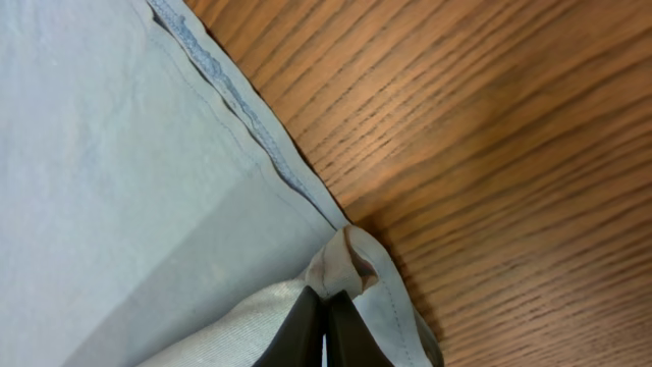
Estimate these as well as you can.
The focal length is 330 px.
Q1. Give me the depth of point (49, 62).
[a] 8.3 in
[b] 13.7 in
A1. a

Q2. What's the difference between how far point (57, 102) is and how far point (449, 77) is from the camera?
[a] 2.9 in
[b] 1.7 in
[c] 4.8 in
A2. a

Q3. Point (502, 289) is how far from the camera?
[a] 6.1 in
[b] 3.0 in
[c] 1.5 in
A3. a

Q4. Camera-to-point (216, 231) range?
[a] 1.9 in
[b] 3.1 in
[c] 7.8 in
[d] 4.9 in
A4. c

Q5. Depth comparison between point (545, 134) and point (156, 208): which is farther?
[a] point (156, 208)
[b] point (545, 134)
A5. a

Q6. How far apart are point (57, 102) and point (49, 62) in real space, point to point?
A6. 1.0 in

